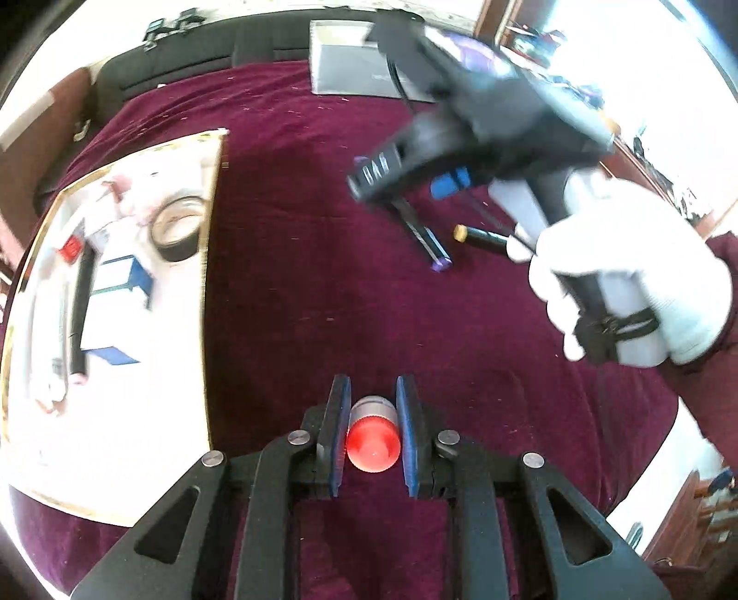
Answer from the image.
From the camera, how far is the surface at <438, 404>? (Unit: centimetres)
18.5 centimetres
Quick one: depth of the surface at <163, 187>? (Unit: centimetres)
19.4 centimetres
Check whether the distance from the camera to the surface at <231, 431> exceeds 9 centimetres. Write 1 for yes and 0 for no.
1
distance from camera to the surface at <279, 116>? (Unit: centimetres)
31.3 centimetres
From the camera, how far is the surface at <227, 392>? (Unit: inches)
6.5 inches
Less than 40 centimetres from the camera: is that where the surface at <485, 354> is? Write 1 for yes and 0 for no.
1
